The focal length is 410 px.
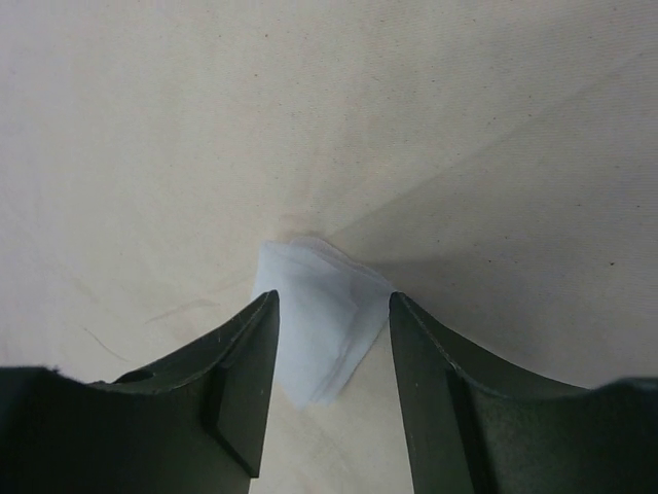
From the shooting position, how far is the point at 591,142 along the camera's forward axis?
4.16 inches

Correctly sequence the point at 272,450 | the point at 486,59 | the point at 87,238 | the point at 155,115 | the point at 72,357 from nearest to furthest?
the point at 486,59 < the point at 155,115 < the point at 272,450 < the point at 87,238 < the point at 72,357

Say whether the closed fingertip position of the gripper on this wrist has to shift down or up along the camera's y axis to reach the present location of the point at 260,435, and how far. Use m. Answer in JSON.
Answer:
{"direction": "down", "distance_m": 0.034}

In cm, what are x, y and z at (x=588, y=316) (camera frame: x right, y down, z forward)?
(7.5, 1.9, 11.9)

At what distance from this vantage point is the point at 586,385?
12.5 centimetres

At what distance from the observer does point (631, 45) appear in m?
0.096

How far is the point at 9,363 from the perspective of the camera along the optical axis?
378mm

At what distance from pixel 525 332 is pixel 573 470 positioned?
96 millimetres

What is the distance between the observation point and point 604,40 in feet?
0.322

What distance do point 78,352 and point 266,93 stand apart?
0.258 metres

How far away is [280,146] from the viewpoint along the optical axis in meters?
0.154

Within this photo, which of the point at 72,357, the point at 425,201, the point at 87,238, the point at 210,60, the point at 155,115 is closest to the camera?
the point at 425,201

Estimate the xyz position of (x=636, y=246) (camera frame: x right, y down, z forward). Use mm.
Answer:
(81, -2, 108)

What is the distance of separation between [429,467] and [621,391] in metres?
0.065

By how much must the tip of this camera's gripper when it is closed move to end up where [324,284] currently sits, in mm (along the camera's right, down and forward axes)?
(-4, -5, 14)

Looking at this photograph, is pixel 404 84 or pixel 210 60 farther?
pixel 210 60

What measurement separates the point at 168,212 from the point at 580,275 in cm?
17.5

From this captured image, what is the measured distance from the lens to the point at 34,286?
0.298 m

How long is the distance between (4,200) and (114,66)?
0.551 ft

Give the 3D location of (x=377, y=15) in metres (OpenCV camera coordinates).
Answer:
(0.012, -0.072, 0.122)

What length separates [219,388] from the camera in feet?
0.247

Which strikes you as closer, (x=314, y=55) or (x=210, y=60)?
(x=314, y=55)

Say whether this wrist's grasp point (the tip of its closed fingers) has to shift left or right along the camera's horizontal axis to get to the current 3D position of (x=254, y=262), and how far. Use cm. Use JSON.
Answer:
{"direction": "left", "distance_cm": 3.5}

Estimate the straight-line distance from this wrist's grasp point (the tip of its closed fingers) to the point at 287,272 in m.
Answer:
0.031

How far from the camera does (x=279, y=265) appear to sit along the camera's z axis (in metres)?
0.172

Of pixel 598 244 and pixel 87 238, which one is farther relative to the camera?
pixel 87 238

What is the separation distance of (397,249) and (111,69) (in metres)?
0.157
